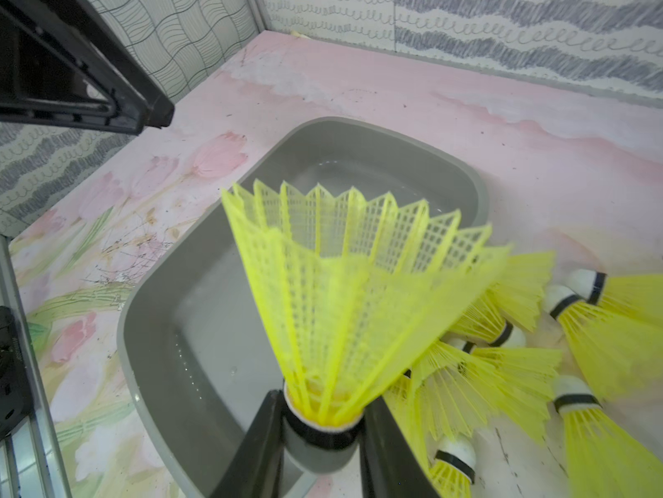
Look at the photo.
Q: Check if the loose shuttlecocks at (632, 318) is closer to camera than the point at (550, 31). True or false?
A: True
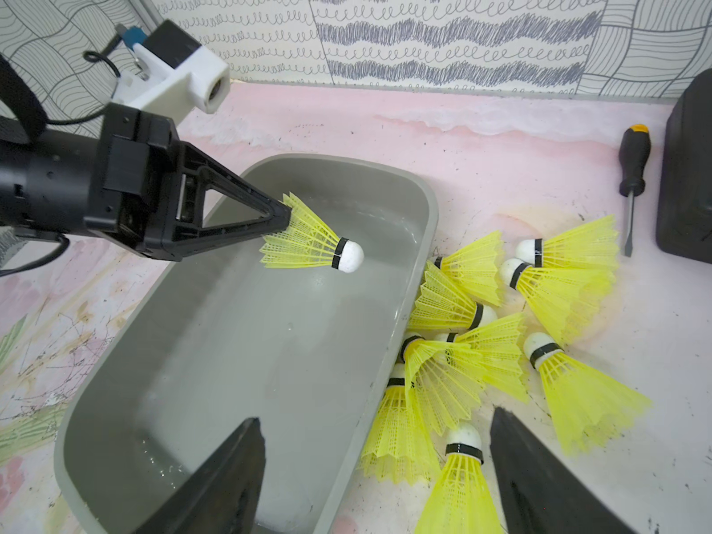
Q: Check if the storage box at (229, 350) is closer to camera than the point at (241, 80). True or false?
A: True
